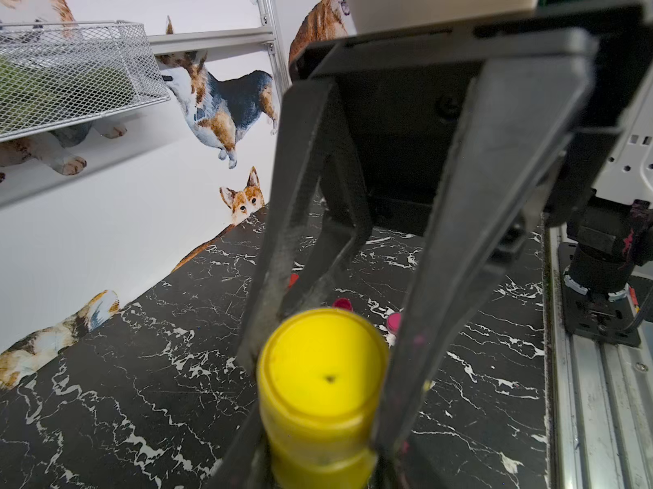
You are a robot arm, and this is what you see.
the surface at <640, 427> → the surface at <70, 417> length: 689mm
further back: the surface at <411, 295> or the surface at <14, 73>: The surface at <14, 73>
measured depth of the surface at <319, 113>: 81mm
nearer of the surface at <121, 474> and the surface at <250, 321>: The surface at <250, 321>
the surface at <70, 417> z-depth: 388mm
estimated depth of the surface at <640, 427>: 283mm
